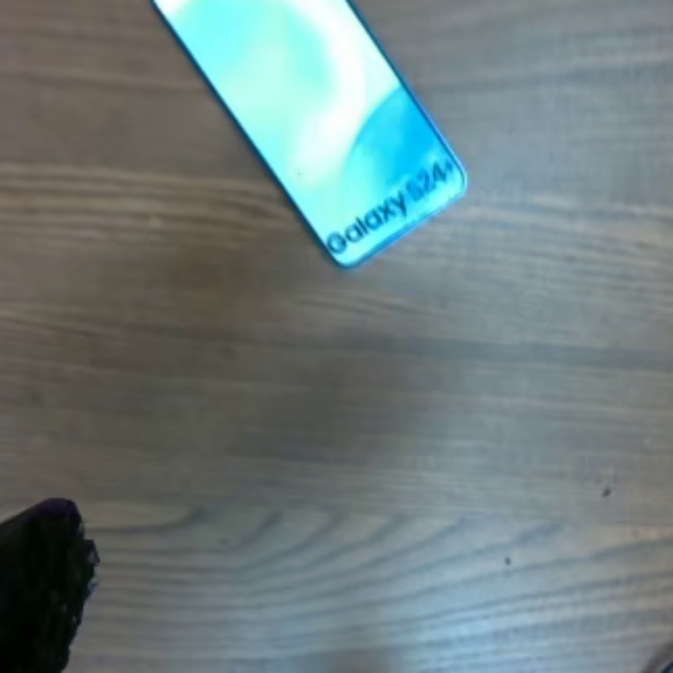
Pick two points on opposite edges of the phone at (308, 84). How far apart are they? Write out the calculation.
Actual span ≈ 7.2 cm
Edge pixels: (242, 130), (373, 41)
Span in the image = √((373 − 242)² + (130 − 41)²) = 158 px
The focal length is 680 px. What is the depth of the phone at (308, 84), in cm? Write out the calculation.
Distance = focal length × actual span ÷ span in the image = 680 × 7.2 ÷ 158 = 31.0 cm
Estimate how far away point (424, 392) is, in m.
0.335
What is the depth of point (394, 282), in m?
0.329
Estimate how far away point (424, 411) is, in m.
0.336
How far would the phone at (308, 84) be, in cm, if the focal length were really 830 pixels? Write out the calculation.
Distance = focal length × actual span ÷ span in the image = 830 × 7.2 ÷ 158 = 37.8 cm
